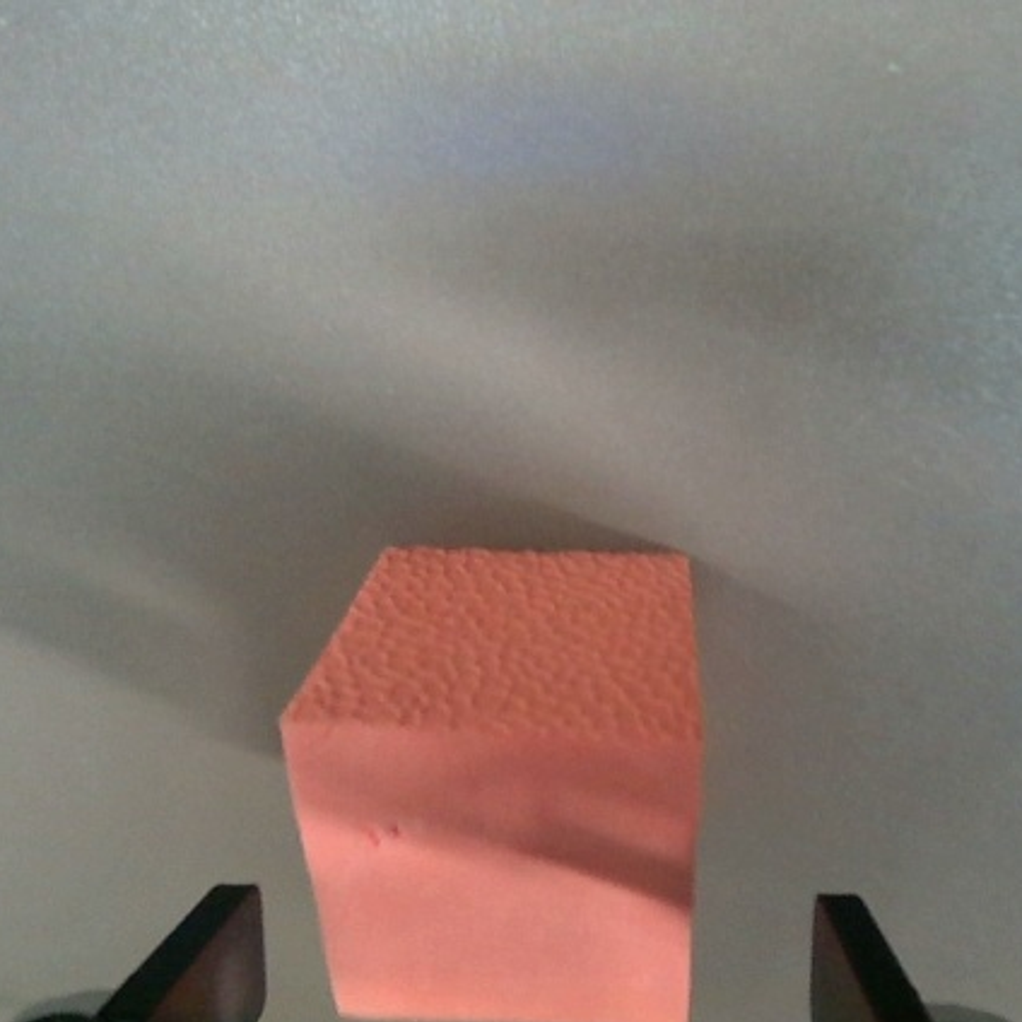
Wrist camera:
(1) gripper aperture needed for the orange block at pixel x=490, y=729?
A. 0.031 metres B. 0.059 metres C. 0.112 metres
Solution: B. 0.059 metres
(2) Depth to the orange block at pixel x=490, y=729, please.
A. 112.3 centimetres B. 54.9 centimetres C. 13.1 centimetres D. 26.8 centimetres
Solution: C. 13.1 centimetres
